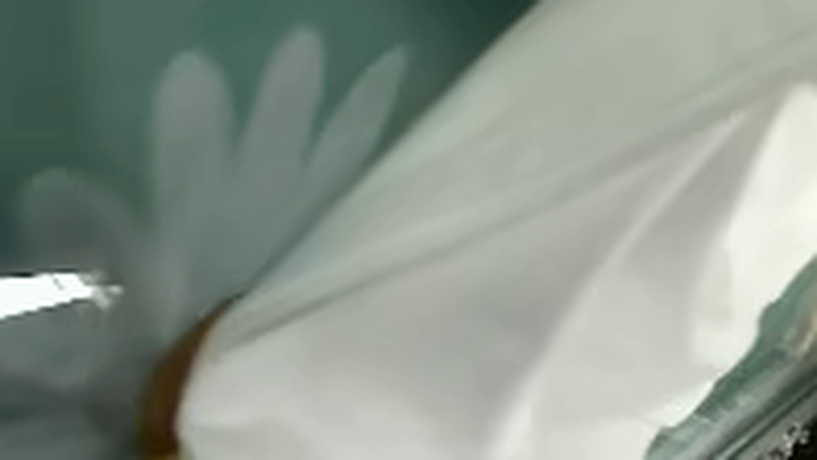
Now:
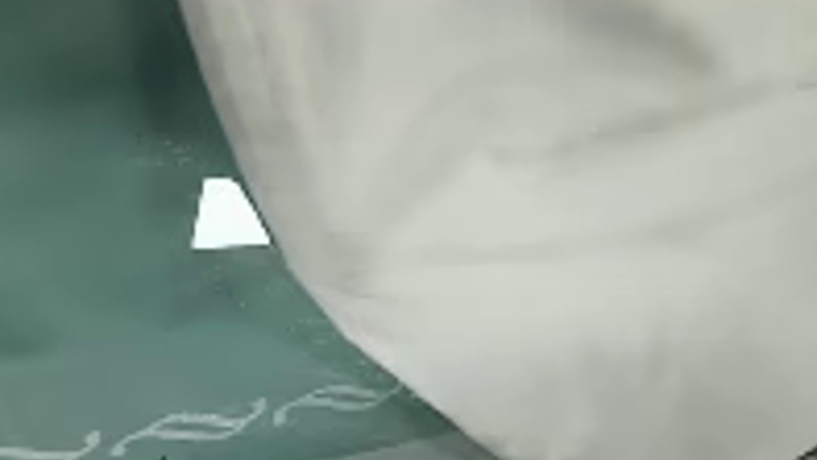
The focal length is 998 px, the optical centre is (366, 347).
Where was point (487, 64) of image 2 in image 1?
out of view
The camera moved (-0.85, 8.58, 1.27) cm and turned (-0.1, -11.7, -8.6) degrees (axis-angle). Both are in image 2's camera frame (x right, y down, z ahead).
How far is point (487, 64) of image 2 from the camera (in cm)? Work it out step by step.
Match in image 1: out of view, so can't triangulate
Estimated depth ≈ 18.4 cm
